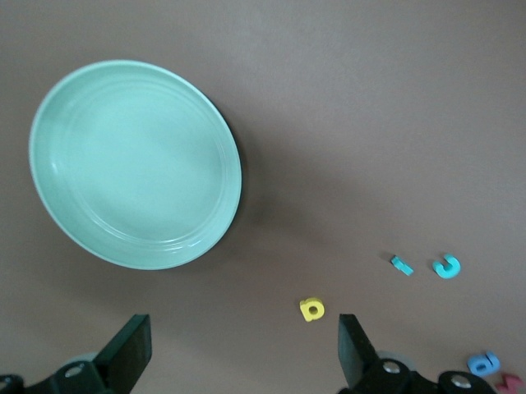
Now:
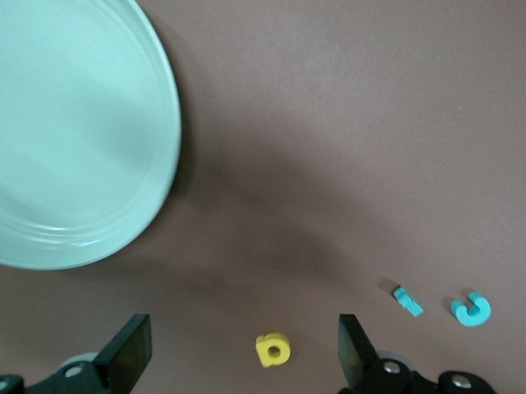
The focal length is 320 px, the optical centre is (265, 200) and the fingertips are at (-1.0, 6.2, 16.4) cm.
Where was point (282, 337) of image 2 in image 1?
[317, 299]
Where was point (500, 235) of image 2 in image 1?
[466, 206]
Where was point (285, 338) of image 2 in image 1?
[320, 300]
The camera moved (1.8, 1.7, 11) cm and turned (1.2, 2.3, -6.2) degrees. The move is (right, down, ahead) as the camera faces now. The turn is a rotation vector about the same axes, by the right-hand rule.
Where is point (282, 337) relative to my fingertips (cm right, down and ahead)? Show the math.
Match in image 1: (317, 299)
Lens distortion: small
With the camera's turn undone = (317, 299) rotated by (-1.2, -2.3, 6.2) degrees = (293, 310)
Shift in y = 310 - 337 = -27 px
Pixels from centre = 310 - 200 = 110 px
Depth = (focal length * move down - pixels from centre * move ahead) / shift = (320 * 1.7 - 110 * 11) / (-27) = (544 - 1210) / (-27) = -666 / (-27) = 24.7 cm
Right of the camera = (x - centre x) * depth / focal length = (282 - 265) * 24.7 / 320 = 1.3 cm
Down from the camera = (y - centre y) * depth / focal length = (337 - 200) * 24.7 / 320 = 10.6 cm
Offset = (right, down, depth) - fingertips = (1.3, 10.6, 24.7) - (-1.0, 6.2, 16.4) = (2.3, 4.4, 8.3) cm
Between the fingers? no
